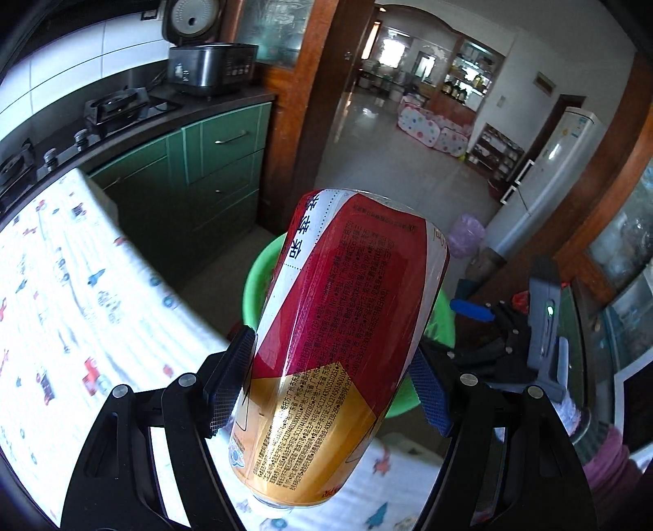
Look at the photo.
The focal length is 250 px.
**Question:** I'd like the distance from the camera to the surface at <371, 224>.
**Answer:** 0.09 m

**Question:** I'd like the distance from the camera to the surface at <411, 325>.
**Answer:** 0.09 m

**Question:** I'd like the distance from the camera to the surface at <310, 169>.
**Answer:** 1.20 m

**Question:** I'd like the distance from the camera to the surface at <215, 251>.
**Answer:** 1.08 m

**Question:** I'd like the distance from the camera to the surface at <404, 315>.
**Answer:** 0.09 m

**Question:** I'd like the distance from the camera to the surface at <365, 82>.
**Answer:** 4.40 m

**Question:** Find the real distance, not the image one, between the surface at <215, 251> and the surface at <365, 82>.
**Answer:** 5.26 m

